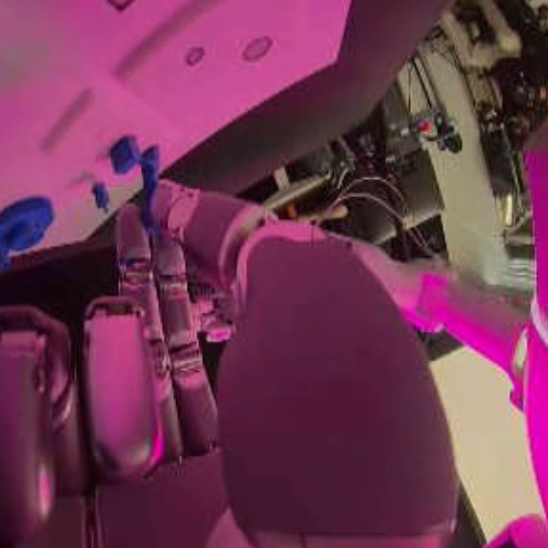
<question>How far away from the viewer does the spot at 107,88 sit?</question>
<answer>The camera is 118 millimetres from the spot at 107,88.</answer>
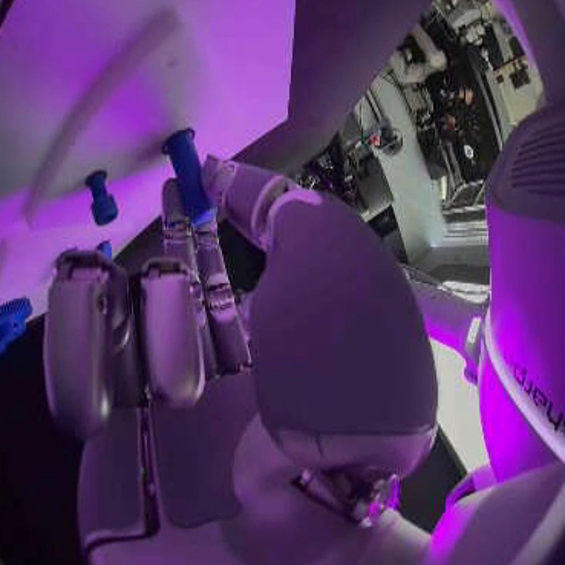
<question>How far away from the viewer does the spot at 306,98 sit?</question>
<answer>The camera is 170 millimetres from the spot at 306,98.</answer>
